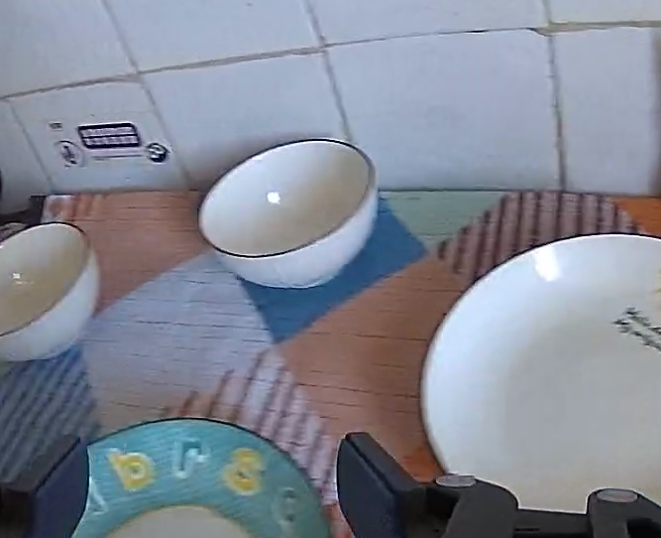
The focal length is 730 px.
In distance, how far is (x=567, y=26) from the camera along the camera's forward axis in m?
0.422

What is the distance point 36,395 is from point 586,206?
1.331ft

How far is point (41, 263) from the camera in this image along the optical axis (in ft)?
1.756

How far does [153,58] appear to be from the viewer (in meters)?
0.527

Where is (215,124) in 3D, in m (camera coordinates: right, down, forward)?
(-0.087, -0.112, 0.556)

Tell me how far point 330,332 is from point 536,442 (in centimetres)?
15.7

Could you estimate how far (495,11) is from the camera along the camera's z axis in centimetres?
42.7

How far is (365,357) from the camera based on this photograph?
443 millimetres

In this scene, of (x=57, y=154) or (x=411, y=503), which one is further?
(x=57, y=154)

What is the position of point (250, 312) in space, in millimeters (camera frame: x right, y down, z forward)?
(-54, 29, 497)

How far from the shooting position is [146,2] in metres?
0.490

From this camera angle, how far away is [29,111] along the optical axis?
0.601 metres

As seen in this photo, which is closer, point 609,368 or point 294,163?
point 609,368

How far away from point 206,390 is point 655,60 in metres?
0.351

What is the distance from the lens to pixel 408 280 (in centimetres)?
48.0

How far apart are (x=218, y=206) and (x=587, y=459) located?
29.5cm

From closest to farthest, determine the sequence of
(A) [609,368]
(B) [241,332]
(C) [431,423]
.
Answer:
(C) [431,423], (A) [609,368], (B) [241,332]

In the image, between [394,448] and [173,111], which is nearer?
[394,448]

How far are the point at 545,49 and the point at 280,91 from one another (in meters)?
0.191

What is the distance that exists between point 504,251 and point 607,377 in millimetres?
120

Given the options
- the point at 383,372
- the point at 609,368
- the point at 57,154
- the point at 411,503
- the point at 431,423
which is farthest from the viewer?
the point at 57,154

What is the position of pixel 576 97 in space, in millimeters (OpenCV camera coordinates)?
(162, -109, 451)

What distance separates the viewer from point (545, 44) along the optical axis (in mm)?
432
